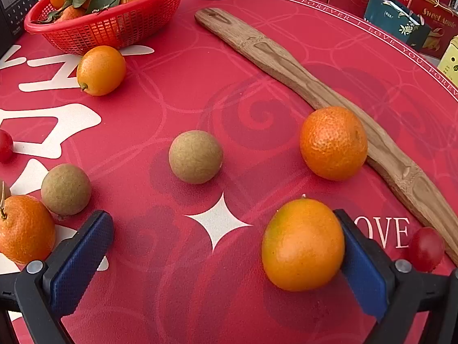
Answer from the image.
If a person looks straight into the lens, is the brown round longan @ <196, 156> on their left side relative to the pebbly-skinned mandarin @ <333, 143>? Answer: no
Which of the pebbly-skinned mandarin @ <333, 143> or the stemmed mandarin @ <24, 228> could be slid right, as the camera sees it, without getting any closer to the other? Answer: the pebbly-skinned mandarin
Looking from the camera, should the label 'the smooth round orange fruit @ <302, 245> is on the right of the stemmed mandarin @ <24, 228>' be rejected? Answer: no
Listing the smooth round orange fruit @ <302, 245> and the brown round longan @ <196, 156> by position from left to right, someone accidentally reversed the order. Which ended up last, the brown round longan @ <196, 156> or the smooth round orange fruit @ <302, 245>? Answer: the brown round longan
